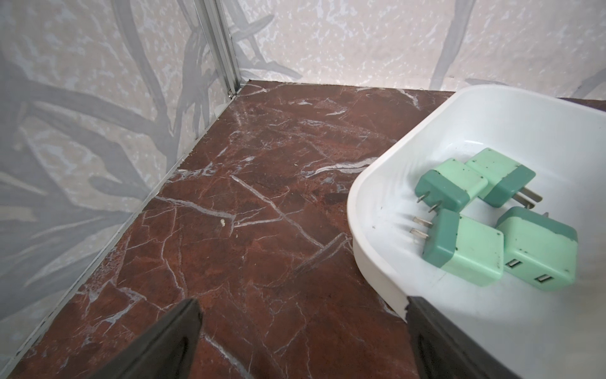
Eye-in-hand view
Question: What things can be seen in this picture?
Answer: A white container, four green plug adapters, a marbled surface, patterned panels behind it and dark gripper fingers.

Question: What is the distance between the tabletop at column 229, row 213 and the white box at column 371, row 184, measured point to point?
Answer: 14.7 cm.

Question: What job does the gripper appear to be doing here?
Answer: Possibly sorting or moving plug adapters

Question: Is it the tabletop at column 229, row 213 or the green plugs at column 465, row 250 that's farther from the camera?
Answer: The tabletop.

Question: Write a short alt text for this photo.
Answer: Green plug adapters lie in a white container on a dark reddish-brown marbled surface.

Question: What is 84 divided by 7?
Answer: 12

